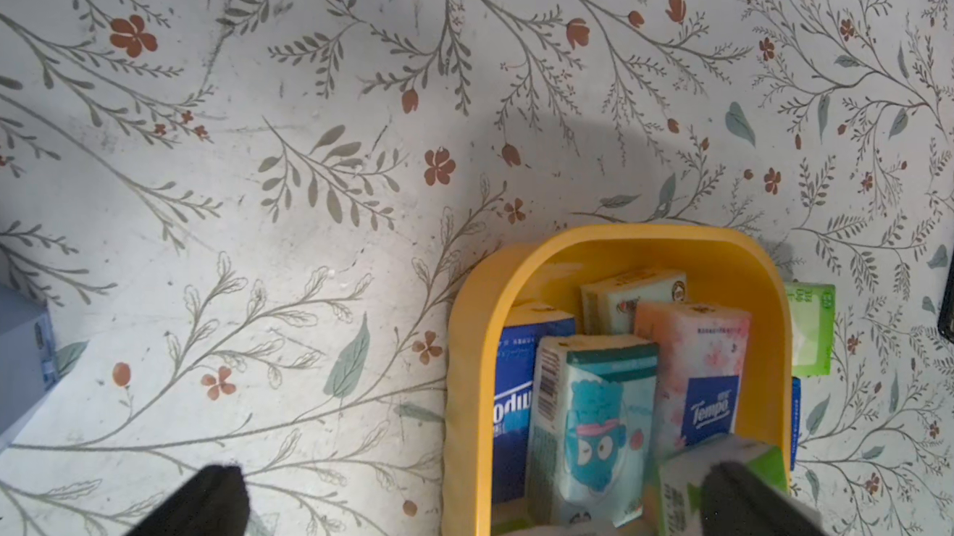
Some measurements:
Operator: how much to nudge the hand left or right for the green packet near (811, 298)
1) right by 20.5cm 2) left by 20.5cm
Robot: 1
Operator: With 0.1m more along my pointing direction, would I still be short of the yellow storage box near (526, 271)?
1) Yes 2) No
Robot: 2
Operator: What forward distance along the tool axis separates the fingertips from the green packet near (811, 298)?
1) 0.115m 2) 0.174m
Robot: 2
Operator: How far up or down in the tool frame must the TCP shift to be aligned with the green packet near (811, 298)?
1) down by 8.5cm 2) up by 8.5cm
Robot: 1
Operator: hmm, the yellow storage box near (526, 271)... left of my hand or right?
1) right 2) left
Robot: 1
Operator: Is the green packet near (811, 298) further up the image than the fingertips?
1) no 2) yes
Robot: 2
